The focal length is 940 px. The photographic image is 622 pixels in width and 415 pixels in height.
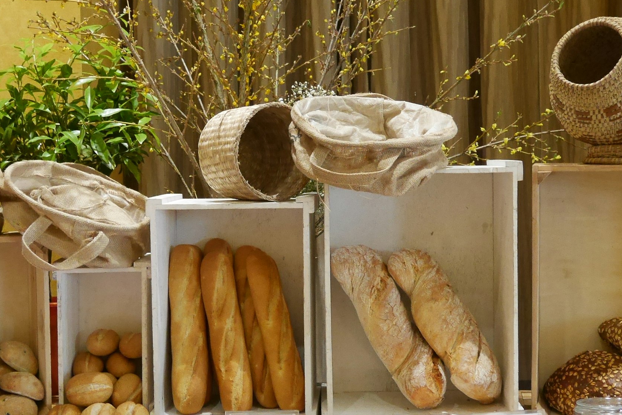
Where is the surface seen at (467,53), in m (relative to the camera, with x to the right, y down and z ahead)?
(0.52, -0.51, 3.12)

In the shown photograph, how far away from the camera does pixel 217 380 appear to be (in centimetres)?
175

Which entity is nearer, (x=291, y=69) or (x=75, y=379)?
(x=75, y=379)

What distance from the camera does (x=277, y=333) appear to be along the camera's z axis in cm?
171

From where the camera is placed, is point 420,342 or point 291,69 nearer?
point 420,342

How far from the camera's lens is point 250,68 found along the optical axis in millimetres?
2188

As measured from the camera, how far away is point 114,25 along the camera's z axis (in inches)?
107

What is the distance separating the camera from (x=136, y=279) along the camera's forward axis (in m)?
1.84

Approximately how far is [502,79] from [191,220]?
5.04 ft

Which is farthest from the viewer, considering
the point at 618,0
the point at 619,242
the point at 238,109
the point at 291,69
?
the point at 618,0

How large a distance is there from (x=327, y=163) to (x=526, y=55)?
5.61ft

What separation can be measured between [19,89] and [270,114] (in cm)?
83

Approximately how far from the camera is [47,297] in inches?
68.1

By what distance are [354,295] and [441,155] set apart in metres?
0.32

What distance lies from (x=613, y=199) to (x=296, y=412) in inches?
31.1

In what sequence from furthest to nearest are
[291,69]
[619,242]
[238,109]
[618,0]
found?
[618,0], [291,69], [619,242], [238,109]

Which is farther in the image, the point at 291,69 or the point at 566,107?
the point at 291,69

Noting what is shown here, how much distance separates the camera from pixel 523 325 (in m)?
2.16

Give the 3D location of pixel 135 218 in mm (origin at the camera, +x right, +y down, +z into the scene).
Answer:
(-326, 21, 1740)

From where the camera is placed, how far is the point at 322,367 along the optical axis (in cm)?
186

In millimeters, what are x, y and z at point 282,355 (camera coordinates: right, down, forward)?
(-52, 270, 1704)

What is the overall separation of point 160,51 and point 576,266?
167 cm

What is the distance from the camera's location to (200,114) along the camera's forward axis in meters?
2.78
